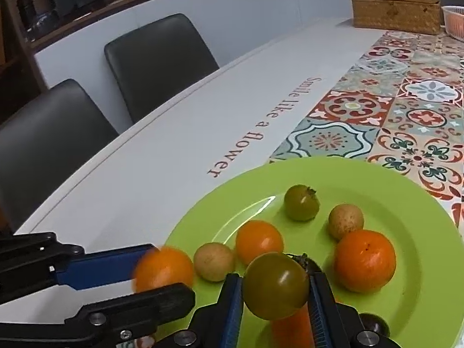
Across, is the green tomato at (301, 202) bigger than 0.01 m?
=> yep
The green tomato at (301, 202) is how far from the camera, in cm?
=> about 22.4 cm
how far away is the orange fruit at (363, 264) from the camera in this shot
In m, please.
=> about 0.166 m
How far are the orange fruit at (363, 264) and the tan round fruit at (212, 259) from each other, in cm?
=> about 9.9 cm
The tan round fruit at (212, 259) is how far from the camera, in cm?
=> about 19.7 cm
